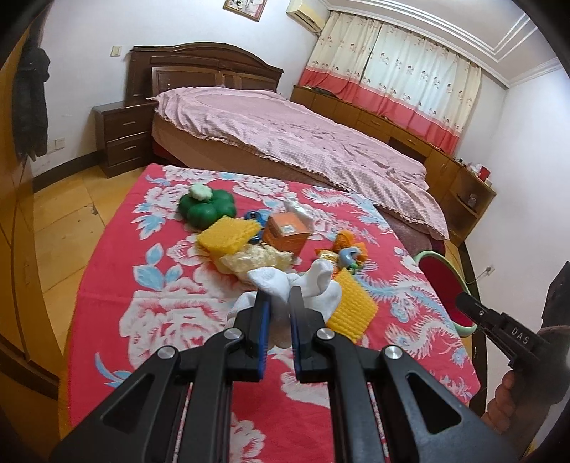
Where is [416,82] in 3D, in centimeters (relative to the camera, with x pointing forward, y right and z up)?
(214.2, 196.0, 222.6)

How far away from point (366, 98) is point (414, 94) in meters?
0.770

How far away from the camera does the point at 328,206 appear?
1.535 ft

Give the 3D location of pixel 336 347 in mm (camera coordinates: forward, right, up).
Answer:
(68, 19, -39)

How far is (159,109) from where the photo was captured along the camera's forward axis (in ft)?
3.812

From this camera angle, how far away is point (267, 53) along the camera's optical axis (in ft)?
6.706

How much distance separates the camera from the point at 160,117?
3.806 ft

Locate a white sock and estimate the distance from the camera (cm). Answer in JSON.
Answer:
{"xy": [314, 285], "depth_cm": 12.2}

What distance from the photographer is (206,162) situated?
3.647ft

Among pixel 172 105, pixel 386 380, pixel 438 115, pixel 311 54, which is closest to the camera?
pixel 386 380

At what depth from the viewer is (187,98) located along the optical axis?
1.254m

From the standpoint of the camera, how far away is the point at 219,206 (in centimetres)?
31.9

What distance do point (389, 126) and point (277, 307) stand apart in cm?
319.9

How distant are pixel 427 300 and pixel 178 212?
45.3cm

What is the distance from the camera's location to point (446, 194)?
2.106 m

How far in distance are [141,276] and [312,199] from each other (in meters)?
0.368

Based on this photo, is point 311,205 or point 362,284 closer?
point 362,284

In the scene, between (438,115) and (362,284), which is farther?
(438,115)
